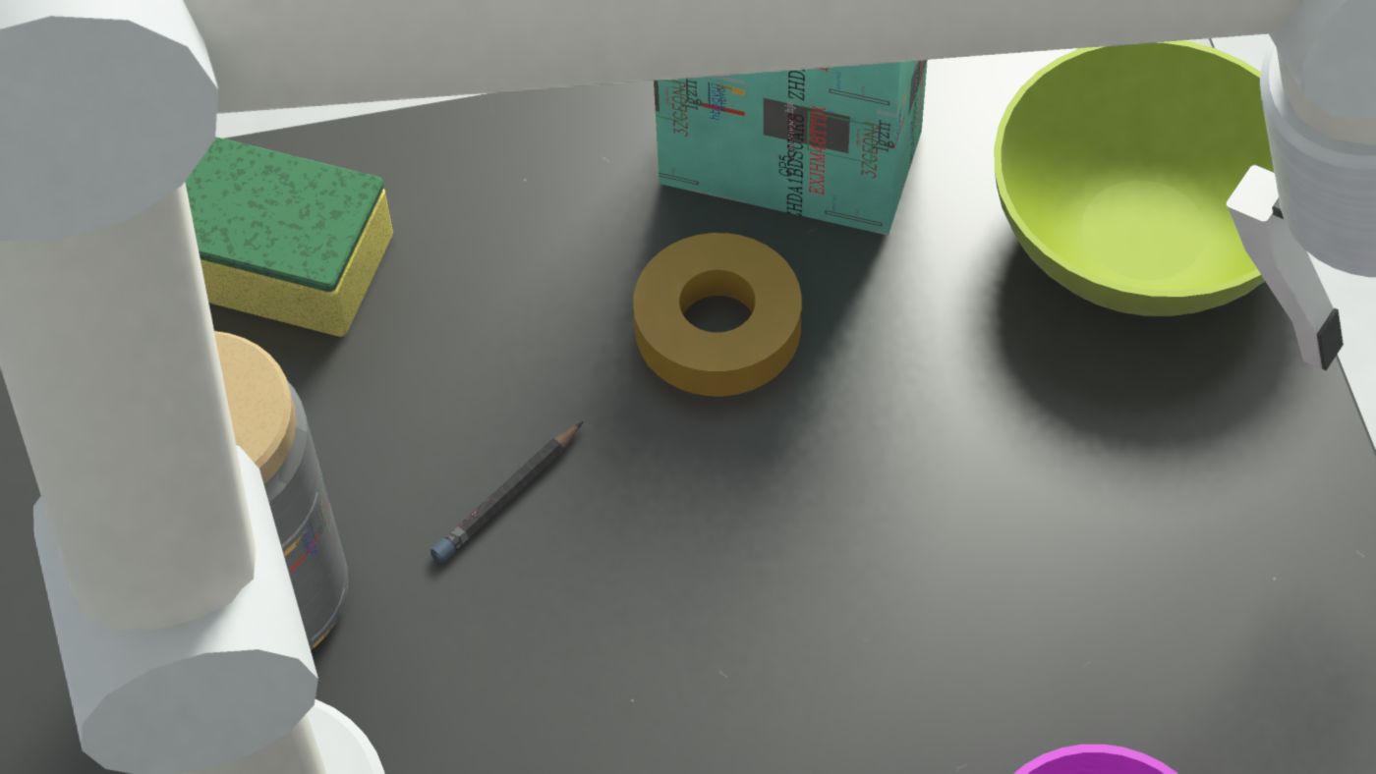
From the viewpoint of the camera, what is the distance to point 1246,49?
2.21 meters

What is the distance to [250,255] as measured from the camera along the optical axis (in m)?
1.09

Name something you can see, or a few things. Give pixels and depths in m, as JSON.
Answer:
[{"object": "bowl", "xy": [1135, 174], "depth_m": 1.148}, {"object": "sponge", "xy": [286, 234], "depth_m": 1.098}]

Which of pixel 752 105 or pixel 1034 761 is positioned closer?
pixel 1034 761

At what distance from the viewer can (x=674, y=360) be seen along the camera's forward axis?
108.4cm

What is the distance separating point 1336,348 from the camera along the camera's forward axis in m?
1.00

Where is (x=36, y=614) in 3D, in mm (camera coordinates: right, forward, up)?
(-260, 1049, -91)

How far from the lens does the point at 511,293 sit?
112.8 cm

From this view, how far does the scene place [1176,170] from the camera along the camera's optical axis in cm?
114.8

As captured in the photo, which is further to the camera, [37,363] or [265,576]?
[265,576]

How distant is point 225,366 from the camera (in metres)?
0.94

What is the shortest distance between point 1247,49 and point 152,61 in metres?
1.76

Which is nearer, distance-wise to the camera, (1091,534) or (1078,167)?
(1091,534)

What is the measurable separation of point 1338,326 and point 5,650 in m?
0.53

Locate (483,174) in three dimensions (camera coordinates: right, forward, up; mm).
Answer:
(-91, 1163, 94)

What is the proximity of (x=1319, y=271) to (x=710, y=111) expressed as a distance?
1.10m

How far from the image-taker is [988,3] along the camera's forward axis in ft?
2.23
